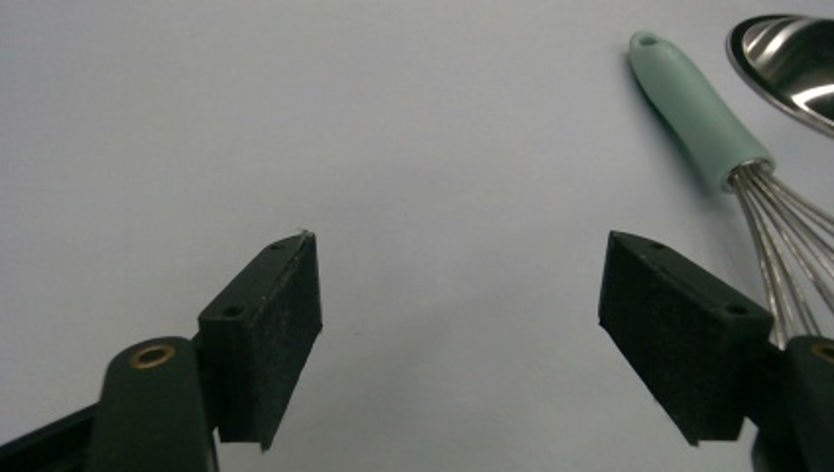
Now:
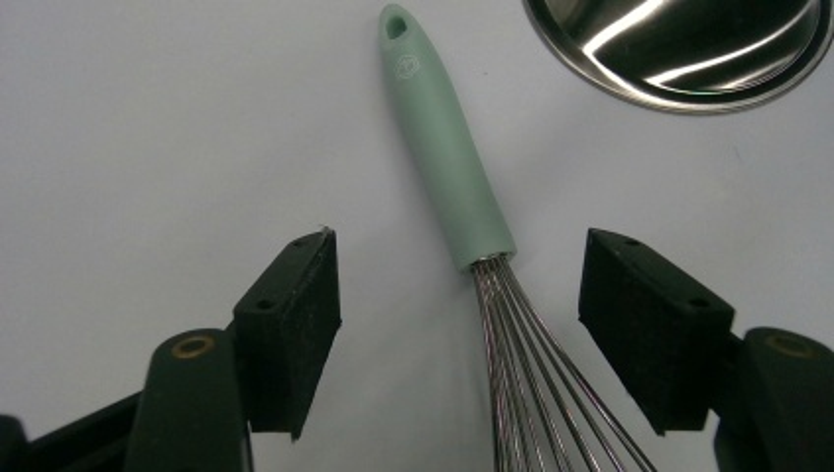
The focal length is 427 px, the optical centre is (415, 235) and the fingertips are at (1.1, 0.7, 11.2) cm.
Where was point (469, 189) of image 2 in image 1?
[721, 117]
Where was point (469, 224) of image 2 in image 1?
[726, 139]
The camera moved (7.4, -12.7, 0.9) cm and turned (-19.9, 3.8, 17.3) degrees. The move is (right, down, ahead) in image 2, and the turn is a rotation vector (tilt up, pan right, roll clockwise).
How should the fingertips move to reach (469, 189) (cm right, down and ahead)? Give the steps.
Same point in image 1: (721, 117)
Lens distortion: small
Without the rotation = (721, 117) rotated by (19.9, -3.8, -17.3) degrees = (661, -161)
Disparity in y = -161 - 189 = -350 px
Pixels from centre = -161 - 235 = -396 px
Depth = (focal length * move down - pixels from centre * move ahead) / disparity = (427 * (-12.7) - (-396) * 0.9) / (-350) = (-5422.9 - (-356.4)) / (-350) = -5066.5 / (-350) = 14.5 cm
Right of the camera = (x - centre x) * depth / focal length = (469 - 415) * 14.5 / 427 = 1.8 cm
Down from the camera = (y - centre y) * depth / focal length = (189 - 235) * 14.5 / 427 = -1.6 cm
Offset = (right, down, depth) - fingertips = (1.8, -1.6, 14.5) - (1.1, 0.7, 11.2) = (0.7, -2.3, 3.3) cm
Between the fingers? no
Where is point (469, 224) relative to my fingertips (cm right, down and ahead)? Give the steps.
Same point in image 1: (726, 139)
Lens distortion: small
Without the rotation = (726, 139) rotated by (19.9, -3.8, -17.3) degrees = (668, -131)
Disparity in y = -131 - 224 = -355 px
Pixels from centre = -131 - 235 = -366 px
Depth = (focal length * move down - pixels from centre * move ahead) / disparity = (427 * (-12.7) - (-366) * 0.9) / (-355) = (-5422.9 - (-329.4)) / (-355) = -5093.5 / (-355) = 14.3 cm
Right of the camera = (x - centre x) * depth / focal length = (469 - 415) * 14.3 / 427 = 1.8 cm
Down from the camera = (y - centre y) * depth / focal length = (224 - 235) * 14.3 / 427 = -0.4 cm
Offset = (right, down, depth) - fingertips = (1.8, -0.4, 14.3) - (1.1, 0.7, 11.2) = (0.7, -1.1, 3.1) cm
Between the fingers? no
